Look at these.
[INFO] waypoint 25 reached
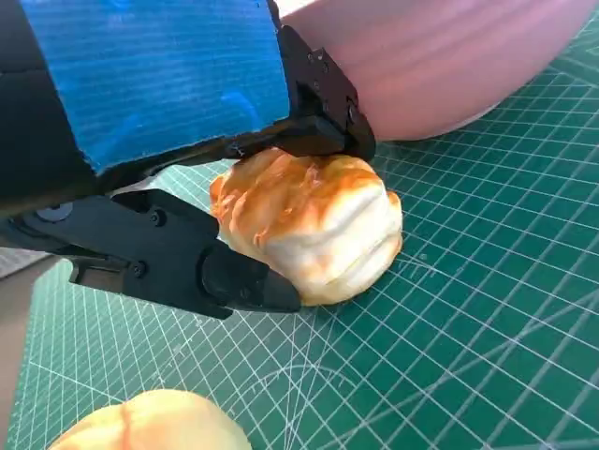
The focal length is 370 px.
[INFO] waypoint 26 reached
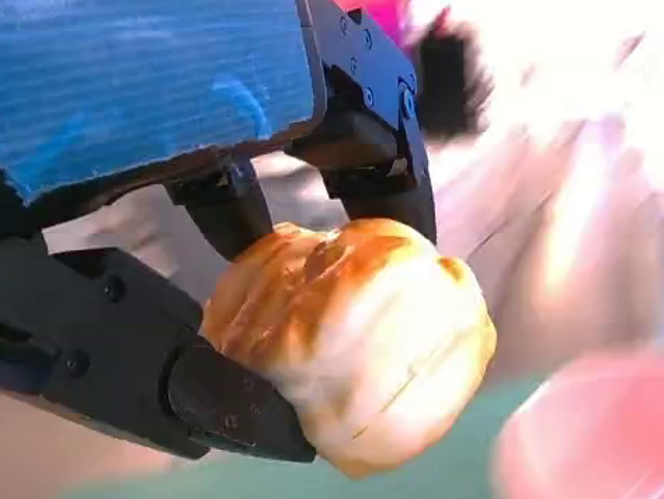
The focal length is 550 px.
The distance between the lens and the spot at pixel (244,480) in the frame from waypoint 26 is 37.7 cm.
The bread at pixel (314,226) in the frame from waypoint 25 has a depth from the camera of 12.2 cm.
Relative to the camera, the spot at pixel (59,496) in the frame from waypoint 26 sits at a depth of 37.7 cm.
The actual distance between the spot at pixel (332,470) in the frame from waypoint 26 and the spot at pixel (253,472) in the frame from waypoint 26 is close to 5.7 cm.
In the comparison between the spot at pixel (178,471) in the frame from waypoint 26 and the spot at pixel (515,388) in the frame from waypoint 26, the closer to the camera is the spot at pixel (178,471) in the frame from waypoint 26.
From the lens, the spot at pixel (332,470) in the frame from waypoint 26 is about 38.0 cm away.
